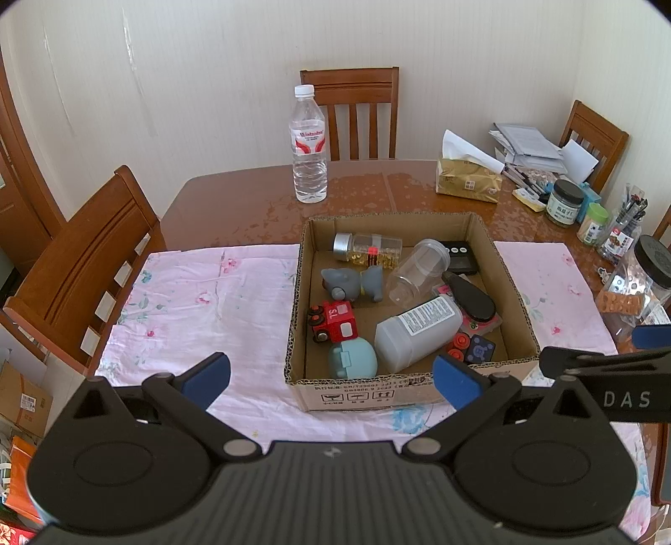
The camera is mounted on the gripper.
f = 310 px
From the camera's viewpoint, the farther of the spot at column 307, row 177 and the spot at column 586, row 168 is the spot at column 586, row 168.
The spot at column 146, row 261 has a depth from the camera of 49 centimetres.
Of the spot at column 435, row 340 and the spot at column 333, row 45, the camera is farther from the spot at column 333, row 45.
From the lens, the spot at column 233, row 86 is about 105 centimetres away.
The distance between the camera and the spot at column 518, row 147 comes out to 99 centimetres.
Measured in 3D, the distance from the spot at column 233, row 86 to the spot at column 307, row 177 is 88 centimetres.
